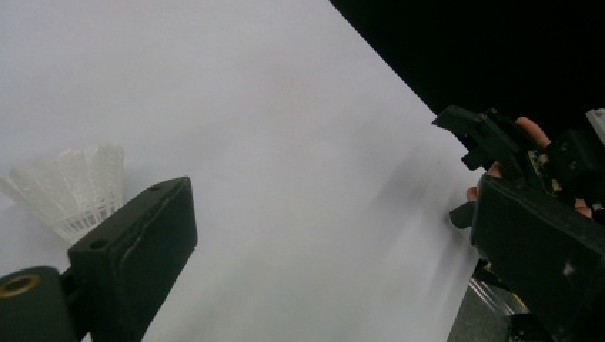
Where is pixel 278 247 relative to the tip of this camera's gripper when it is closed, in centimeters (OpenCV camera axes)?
(-2.9, 5.7, 14.2)

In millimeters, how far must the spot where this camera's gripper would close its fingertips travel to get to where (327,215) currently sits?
185

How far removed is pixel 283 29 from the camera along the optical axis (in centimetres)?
40.2

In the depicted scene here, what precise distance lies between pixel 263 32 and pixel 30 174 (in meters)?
0.297

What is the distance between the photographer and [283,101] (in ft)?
1.106

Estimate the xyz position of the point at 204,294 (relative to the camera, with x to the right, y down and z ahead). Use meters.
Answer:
(-0.067, 0.085, 0.212)

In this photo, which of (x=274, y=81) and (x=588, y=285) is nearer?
(x=588, y=285)

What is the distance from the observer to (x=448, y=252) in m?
0.350

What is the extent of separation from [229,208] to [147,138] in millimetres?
85

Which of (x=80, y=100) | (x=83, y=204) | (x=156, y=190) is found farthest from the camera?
(x=80, y=100)

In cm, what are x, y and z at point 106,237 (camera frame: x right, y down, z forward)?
(-4.0, 1.4, 6.3)

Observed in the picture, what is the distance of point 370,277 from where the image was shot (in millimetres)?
284

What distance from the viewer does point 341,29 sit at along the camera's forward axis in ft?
1.554

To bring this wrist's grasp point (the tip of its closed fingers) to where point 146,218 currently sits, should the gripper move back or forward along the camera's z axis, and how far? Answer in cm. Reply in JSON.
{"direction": "back", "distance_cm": 4.2}

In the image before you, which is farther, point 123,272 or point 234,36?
point 234,36

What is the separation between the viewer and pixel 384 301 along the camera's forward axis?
27.9 cm

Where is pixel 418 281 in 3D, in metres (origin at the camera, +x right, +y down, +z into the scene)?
(0.118, 0.112, 0.310)

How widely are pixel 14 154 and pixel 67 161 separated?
0.240ft

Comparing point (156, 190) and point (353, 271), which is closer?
point (156, 190)

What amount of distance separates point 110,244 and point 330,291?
0.225m

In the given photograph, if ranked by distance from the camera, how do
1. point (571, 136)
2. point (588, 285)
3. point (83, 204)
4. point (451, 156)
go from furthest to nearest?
point (451, 156), point (571, 136), point (83, 204), point (588, 285)

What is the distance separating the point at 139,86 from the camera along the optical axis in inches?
10.37

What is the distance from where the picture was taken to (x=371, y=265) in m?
0.291

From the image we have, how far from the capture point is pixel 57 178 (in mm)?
159

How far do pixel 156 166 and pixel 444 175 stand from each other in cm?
35.4

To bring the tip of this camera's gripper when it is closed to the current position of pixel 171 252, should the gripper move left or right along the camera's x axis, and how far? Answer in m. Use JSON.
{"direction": "left", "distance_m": 0.044}

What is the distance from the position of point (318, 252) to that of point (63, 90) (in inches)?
9.43
